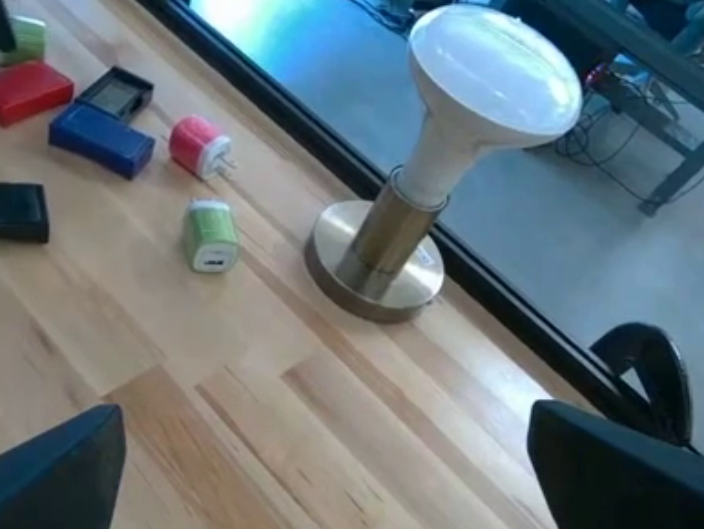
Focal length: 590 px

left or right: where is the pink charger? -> Left
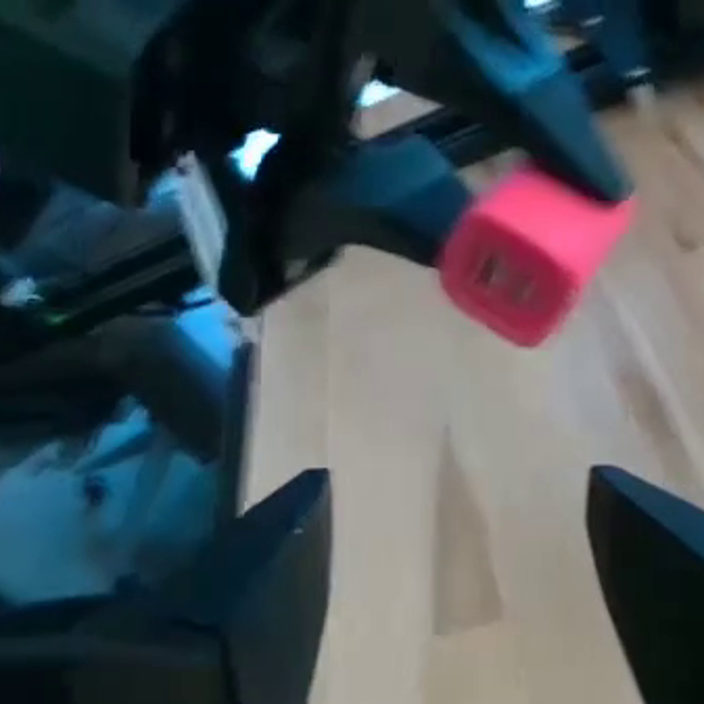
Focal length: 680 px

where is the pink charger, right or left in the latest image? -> Right
